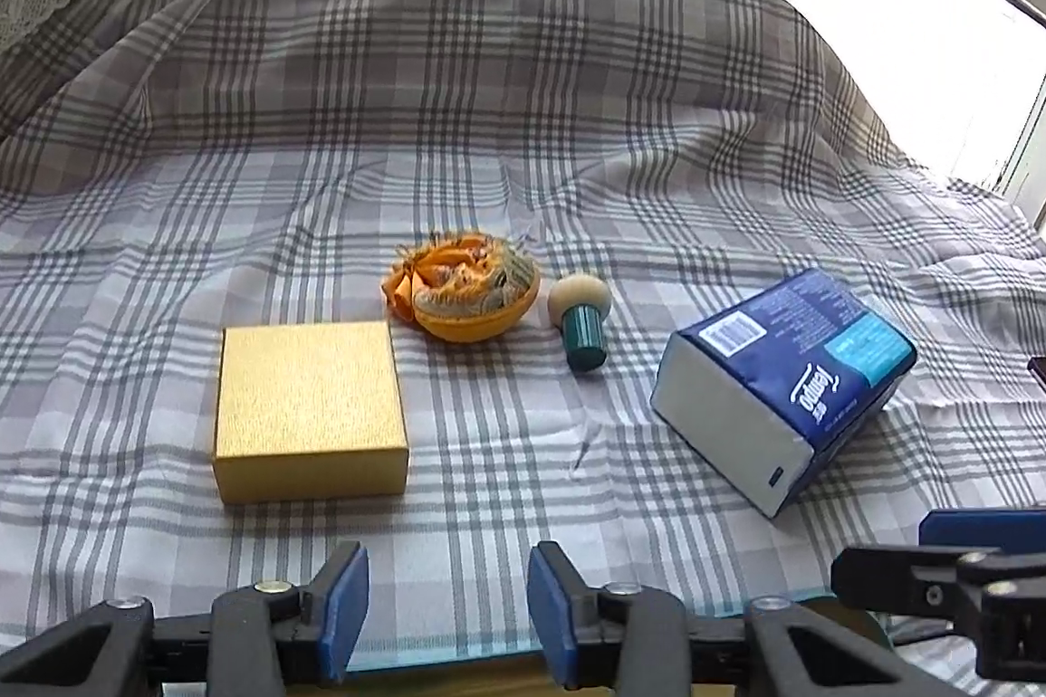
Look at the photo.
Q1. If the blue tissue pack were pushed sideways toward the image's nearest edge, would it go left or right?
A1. right

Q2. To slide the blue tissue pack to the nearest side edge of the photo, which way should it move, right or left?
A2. right

